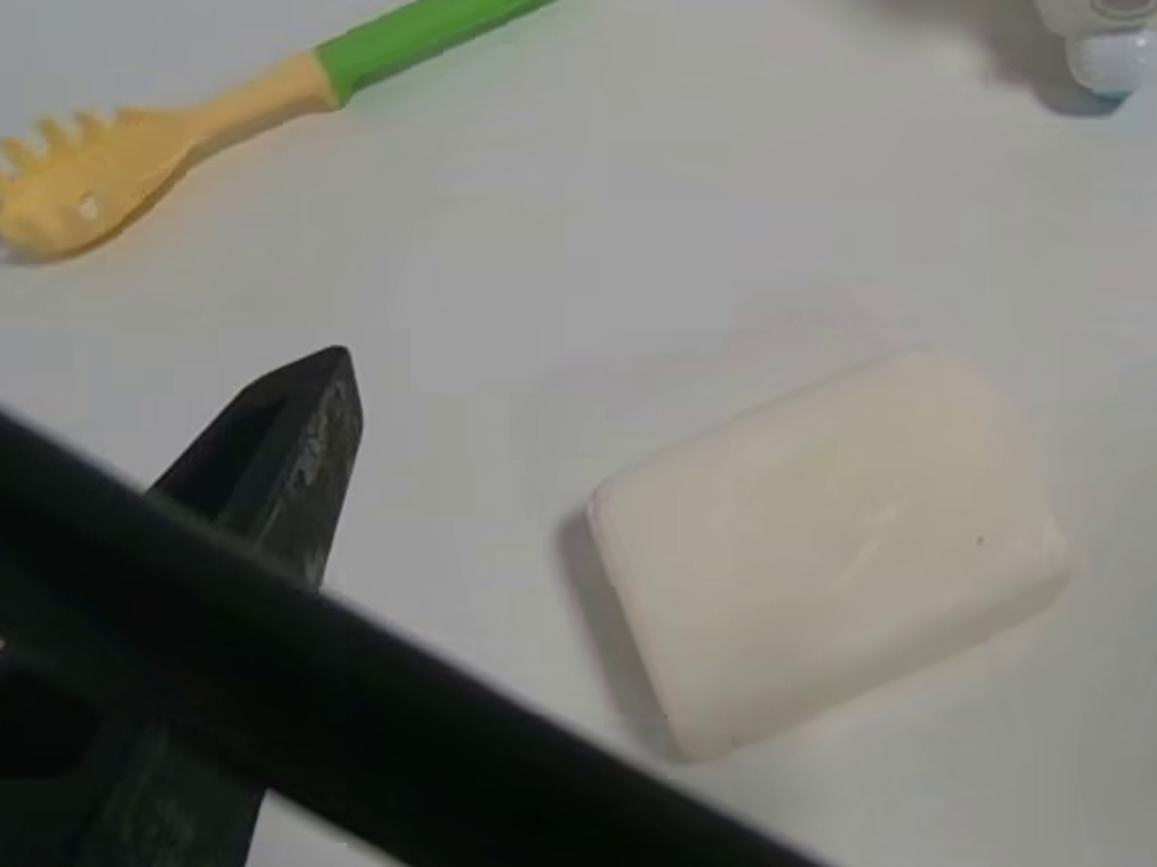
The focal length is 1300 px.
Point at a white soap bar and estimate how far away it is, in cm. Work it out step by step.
Location: (835, 542)
Edges: (633, 630), (1025, 457)
Size in pixels = √((1025 - 633)² + (630 - 457)²) = 428 px
Actual size ≈ 8.4 cm
Depth = focal length × actual size / size in pixels = 1300 × 8.4 / 428 = 25.5 cm
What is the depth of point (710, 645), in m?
0.248
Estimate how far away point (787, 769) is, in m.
0.261
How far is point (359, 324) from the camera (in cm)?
32.8
